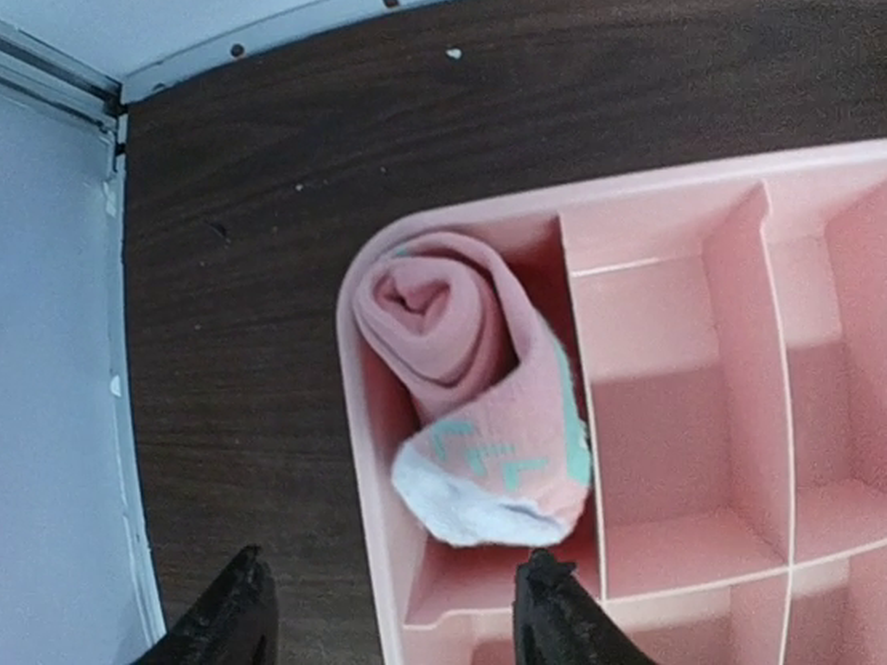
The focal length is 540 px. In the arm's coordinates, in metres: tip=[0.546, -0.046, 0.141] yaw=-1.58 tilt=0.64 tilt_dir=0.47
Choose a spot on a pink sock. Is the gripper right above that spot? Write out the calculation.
Pink sock: pixel (493, 468)
Spot straight below the gripper: (448, 517)
Offset right in the picture ≈ 0.015 m
Offset up in the picture ≈ 0.016 m
Picture right, in the arm's axes = (cos(yaw), sin(yaw)) = (cos(-1.58), sin(-1.58)) = (-0.009, -1.000)
Picture up, in the arm's axes = (-sin(yaw), cos(yaw)) = (1.000, -0.009)
Move = offset right × picture right + offset up × picture up = 0.015 × (-0.009, -1.000) + 0.016 × (1.000, -0.009) = (0.016, -0.015) m
Goal = tip + move = (0.546, -0.046) + (0.016, -0.015) = (0.562, -0.061) m
Distance to move = √(0.016² + (-0.015)²) = 0.022 m
Lined up (within 0.02 m)? 0.022 ≥ 0.02, so no
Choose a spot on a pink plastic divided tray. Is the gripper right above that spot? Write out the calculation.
Pink plastic divided tray: pixel (714, 292)
Spot straight below the gripper: (448, 517)
Offset right in the picture ≈ 0.090 m
Offset up in the picture ≈ 0.067 m
Picture right, in the arm's axes = (cos(yaw), sin(yaw)) = (cos(-1.58), sin(-1.58)) = (-0.009, -1.000)
Picture up, in the arm's axes = (-sin(yaw), cos(yaw)) = (1.000, -0.009)
Move = offset right × picture right + offset up × picture up = 0.090 × (-0.009, -1.000) + 0.067 × (1.000, -0.009) = (0.066, -0.091) m
Goal = tip + move = (0.546, -0.046) + (0.066, -0.091) = (0.612, -0.137) m
Distance to move = √(0.066² + (-0.091)²) = 0.112 m
Lined up (within 0.02 m)? 0.112 ≥ 0.02, so no
